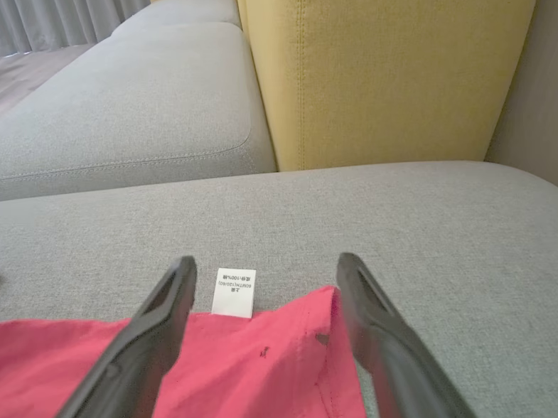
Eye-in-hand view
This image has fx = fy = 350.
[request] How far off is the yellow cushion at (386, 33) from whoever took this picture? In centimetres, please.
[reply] 39.1 centimetres.
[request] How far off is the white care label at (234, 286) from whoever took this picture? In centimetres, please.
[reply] 23.0 centimetres.
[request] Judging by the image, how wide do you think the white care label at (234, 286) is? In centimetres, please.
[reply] 2.5 centimetres.
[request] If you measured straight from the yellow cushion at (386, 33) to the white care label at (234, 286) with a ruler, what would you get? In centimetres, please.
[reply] 34.7 centimetres.
